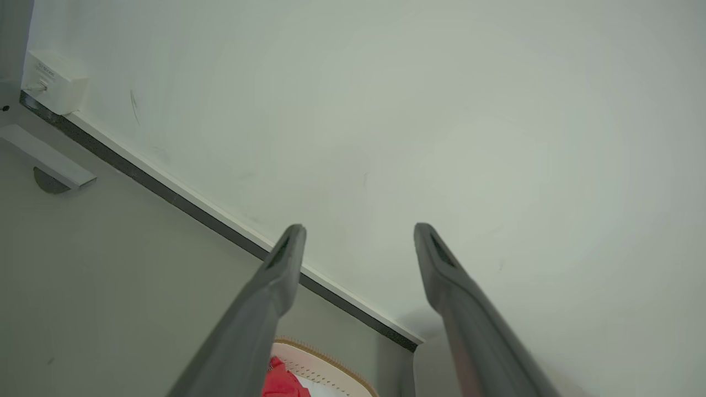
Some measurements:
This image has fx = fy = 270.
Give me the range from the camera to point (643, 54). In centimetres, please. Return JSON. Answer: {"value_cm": 43.6}
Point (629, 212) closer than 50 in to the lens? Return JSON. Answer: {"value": true}
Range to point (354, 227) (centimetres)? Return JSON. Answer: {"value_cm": 66.3}
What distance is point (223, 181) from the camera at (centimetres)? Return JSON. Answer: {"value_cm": 61.7}
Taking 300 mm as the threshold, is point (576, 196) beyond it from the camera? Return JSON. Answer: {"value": true}
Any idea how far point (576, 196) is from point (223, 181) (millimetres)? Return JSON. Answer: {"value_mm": 799}
